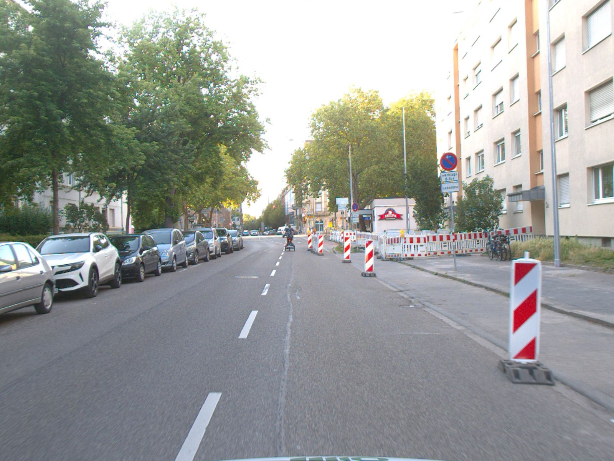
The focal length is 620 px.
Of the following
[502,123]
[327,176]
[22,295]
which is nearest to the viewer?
[22,295]

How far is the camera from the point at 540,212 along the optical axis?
3066 cm

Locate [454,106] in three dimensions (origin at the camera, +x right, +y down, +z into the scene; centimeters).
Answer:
(1166, -934, 4894)

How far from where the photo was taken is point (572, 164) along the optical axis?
25.3 meters

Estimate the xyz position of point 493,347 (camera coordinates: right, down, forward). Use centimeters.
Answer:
(244, 145, 811)

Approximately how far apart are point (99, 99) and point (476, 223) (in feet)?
69.1

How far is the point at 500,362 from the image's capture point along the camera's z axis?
713 centimetres

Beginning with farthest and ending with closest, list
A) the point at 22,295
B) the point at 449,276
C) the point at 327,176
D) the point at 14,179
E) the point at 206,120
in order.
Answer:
the point at 327,176 → the point at 206,120 → the point at 14,179 → the point at 449,276 → the point at 22,295

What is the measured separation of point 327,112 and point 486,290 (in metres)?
60.5

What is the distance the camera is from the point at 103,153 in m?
23.2

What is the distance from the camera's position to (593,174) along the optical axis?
78.1 feet

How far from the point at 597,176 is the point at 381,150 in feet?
168

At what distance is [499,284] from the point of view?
15.3 metres

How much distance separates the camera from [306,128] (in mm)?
76075

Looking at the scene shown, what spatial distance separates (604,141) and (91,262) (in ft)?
58.6

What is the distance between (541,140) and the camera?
30.0 metres

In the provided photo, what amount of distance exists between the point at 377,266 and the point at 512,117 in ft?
44.1

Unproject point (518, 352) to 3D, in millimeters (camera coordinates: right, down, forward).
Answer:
(2277, 1255, 6695)

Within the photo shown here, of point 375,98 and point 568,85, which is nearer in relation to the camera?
point 568,85

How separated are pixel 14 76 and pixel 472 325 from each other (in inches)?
719

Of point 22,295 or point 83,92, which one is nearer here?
point 22,295

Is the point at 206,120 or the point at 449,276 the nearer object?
the point at 449,276

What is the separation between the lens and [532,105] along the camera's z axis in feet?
99.2
